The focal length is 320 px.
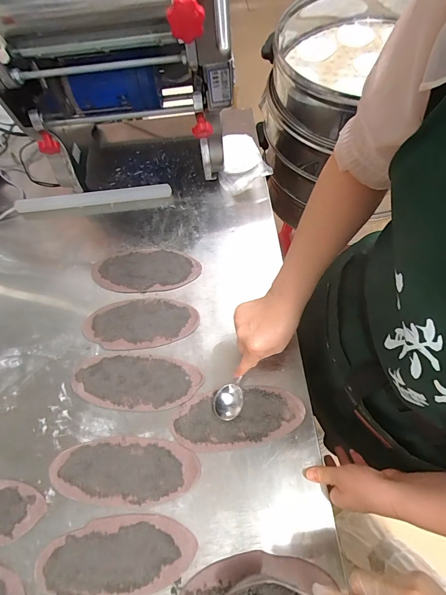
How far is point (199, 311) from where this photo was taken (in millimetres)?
558

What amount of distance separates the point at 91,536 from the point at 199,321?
32.8cm

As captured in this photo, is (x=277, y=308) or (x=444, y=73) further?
(x=277, y=308)

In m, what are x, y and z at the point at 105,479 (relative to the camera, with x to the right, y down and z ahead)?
(-0.164, 0.253, 0.445)

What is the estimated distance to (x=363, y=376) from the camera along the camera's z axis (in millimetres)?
395

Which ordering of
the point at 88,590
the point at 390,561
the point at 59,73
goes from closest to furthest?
1. the point at 88,590
2. the point at 59,73
3. the point at 390,561

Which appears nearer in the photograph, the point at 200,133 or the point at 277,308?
the point at 277,308

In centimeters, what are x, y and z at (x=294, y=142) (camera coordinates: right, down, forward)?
(18.3, -39.8, 82.1)

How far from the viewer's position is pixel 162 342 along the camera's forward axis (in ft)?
1.746

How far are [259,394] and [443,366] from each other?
0.962ft

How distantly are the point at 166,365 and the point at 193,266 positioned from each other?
18.8cm

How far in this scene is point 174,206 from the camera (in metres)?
0.664

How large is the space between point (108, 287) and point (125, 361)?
146mm

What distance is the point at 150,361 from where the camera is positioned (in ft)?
1.701

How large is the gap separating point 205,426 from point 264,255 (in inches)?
12.97

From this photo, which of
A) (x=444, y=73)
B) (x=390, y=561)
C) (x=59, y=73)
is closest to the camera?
(x=444, y=73)

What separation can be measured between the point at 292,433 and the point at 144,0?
61.8 centimetres

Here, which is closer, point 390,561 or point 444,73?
point 444,73

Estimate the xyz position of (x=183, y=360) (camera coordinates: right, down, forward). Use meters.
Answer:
(-0.064, 0.102, 0.518)

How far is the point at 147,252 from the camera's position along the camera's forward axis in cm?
61.2

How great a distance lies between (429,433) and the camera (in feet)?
1.157

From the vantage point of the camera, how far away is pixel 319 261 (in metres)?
0.404

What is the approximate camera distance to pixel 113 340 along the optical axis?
0.537 meters
